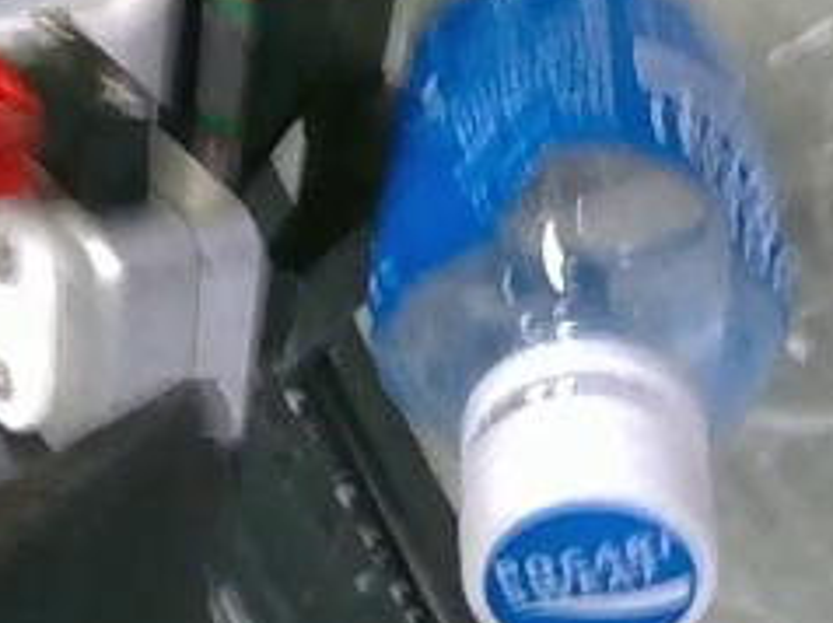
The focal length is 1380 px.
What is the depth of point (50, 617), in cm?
10.3
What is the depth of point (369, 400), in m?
0.49
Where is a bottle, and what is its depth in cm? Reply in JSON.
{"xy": [582, 288], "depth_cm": 17.8}
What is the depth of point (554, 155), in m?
0.19
